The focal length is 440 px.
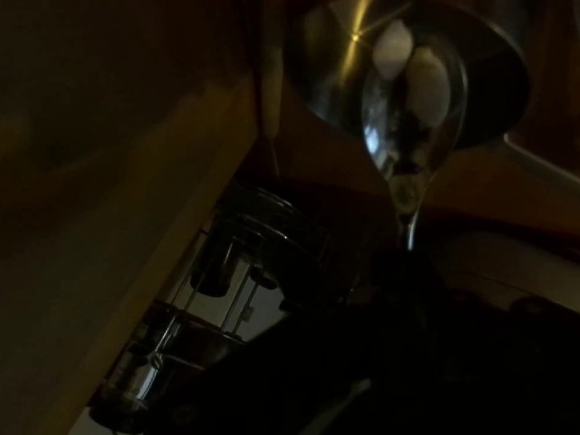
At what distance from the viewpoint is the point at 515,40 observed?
11.3 centimetres

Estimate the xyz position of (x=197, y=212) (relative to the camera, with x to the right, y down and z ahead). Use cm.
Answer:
(-5.8, -0.3, 28.6)

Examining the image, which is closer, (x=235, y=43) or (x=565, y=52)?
(x=565, y=52)

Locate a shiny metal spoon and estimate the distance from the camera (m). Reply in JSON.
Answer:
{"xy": [378, 136], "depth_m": 0.147}

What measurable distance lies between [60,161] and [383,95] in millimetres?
110

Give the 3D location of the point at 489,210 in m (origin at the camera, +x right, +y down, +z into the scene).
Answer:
(0.134, -0.005, 0.287)

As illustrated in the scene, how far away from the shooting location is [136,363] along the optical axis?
0.361 meters

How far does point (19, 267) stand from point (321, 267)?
0.995 ft

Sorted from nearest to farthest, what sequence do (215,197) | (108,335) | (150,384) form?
(108,335) → (215,197) → (150,384)

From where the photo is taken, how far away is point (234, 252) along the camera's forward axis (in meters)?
0.523

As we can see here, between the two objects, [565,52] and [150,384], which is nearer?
[565,52]

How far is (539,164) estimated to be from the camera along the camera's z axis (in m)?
0.162

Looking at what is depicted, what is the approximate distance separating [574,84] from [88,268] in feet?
0.714

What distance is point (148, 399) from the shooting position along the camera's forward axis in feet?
1.183

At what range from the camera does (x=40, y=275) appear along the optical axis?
0.175 m

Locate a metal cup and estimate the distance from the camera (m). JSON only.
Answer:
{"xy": [322, 78], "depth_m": 0.177}

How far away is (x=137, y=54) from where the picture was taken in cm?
16.4

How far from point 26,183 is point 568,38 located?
0.627ft

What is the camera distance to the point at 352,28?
18.1 centimetres
